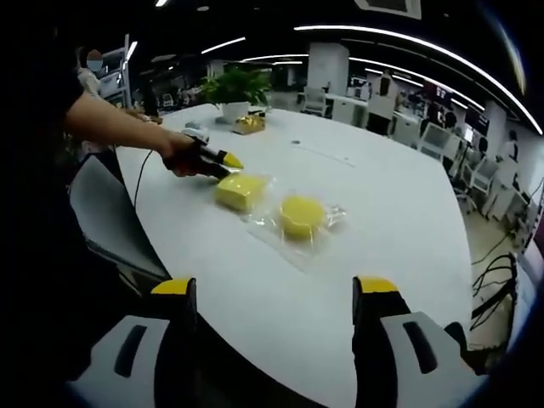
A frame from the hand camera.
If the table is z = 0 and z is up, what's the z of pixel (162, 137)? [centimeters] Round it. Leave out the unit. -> 15
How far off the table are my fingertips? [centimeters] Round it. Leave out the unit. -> 12
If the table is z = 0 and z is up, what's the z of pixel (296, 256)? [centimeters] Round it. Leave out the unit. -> 0
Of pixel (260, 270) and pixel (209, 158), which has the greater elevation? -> pixel (209, 158)
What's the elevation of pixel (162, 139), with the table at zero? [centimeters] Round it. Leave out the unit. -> 14
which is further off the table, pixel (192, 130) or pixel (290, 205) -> pixel (192, 130)
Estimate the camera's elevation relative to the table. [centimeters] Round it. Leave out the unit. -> 24
